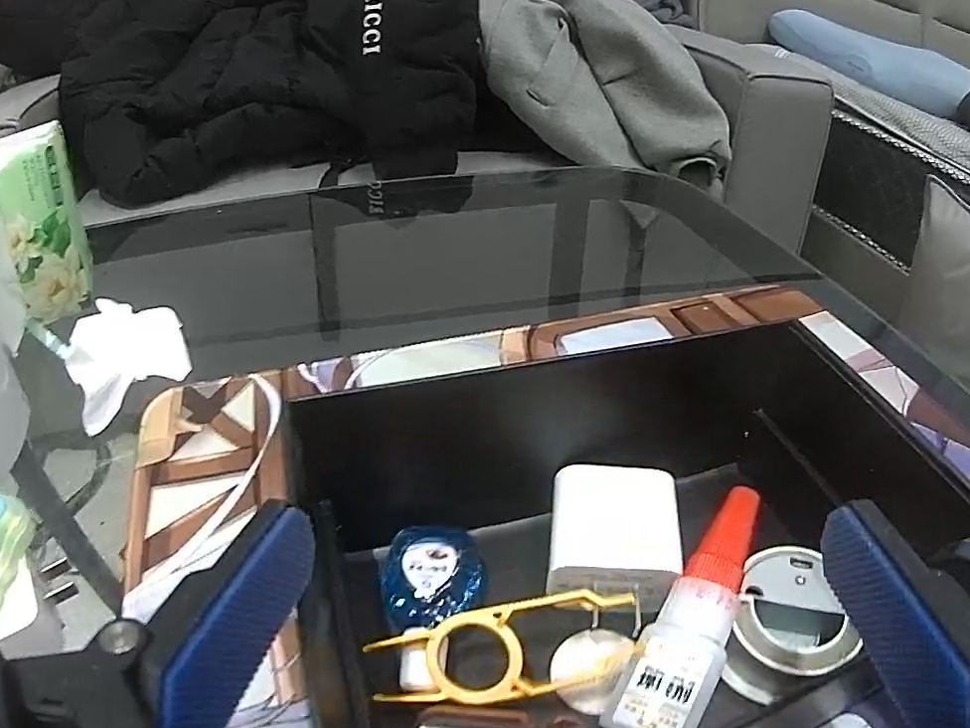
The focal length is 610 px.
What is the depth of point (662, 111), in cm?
84.5
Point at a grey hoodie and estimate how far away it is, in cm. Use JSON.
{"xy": [580, 63], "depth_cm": 83.4}
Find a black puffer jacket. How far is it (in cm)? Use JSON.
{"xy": [188, 81], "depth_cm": 65.2}
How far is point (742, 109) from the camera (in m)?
0.834
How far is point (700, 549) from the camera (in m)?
0.174
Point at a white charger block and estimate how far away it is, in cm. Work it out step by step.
Position in the image: (613, 516)
Opposite edges: (552, 533), (681, 542)
Apparent size = sqrt((681 - 552)**2 + (542 - 533)**2) = 129 px
Real size ~ 4.1 cm
Distance from the camera = focal length * real size / apparent size = 610 * 4.1 / 129 = 19.4 cm
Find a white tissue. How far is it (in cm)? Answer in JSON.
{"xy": [122, 345], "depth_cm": 25.5}
